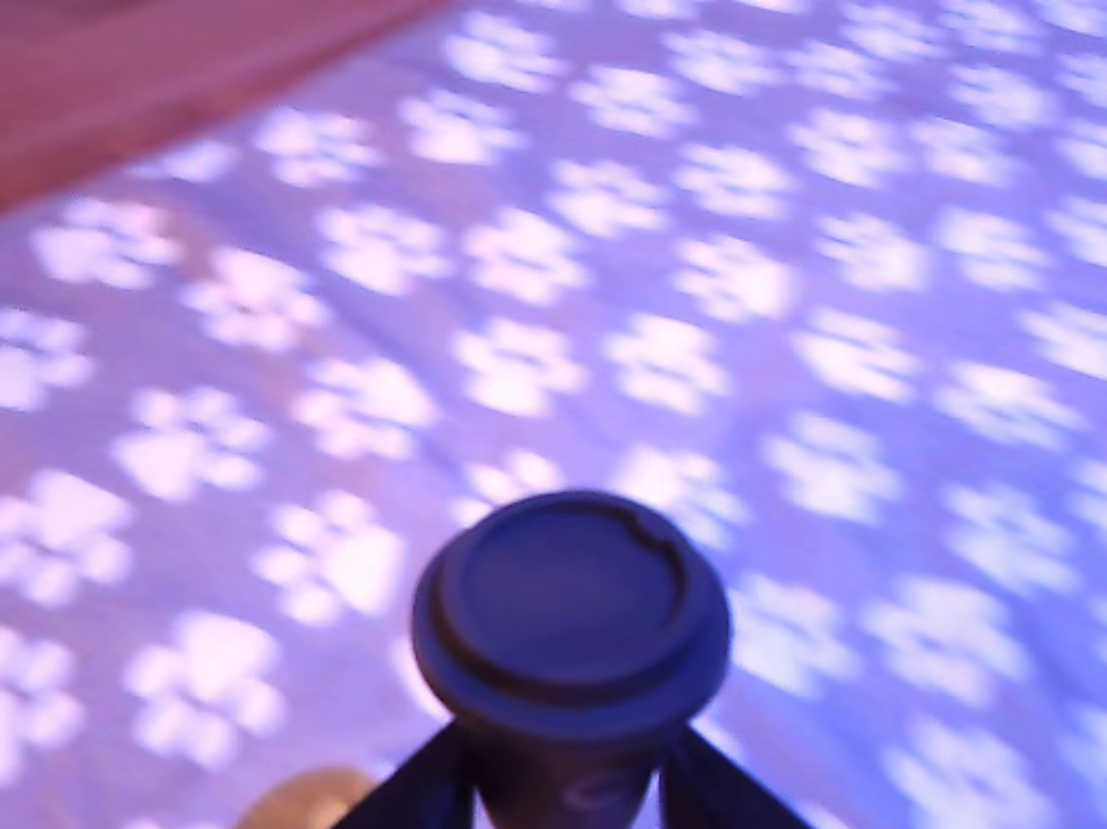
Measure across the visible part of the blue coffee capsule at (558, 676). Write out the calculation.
Actual size: about 3.1 cm
Opposite edges: (460, 723), (726, 598)
Apparent size = sqrt((726 - 460)^2 + (723 - 598)^2) = 294 px
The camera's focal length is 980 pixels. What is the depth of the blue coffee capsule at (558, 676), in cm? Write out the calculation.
Depth = focal length * actual size / apparent size = 980 * 3.1 / 294 = 10.3 cm
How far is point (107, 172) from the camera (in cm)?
27.6
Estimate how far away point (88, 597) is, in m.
0.217
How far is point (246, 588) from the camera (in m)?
0.223
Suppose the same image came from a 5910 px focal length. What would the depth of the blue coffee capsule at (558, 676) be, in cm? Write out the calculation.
Depth = focal length * actual size / apparent size = 5910 * 3.1 / 294 = 62.3 cm
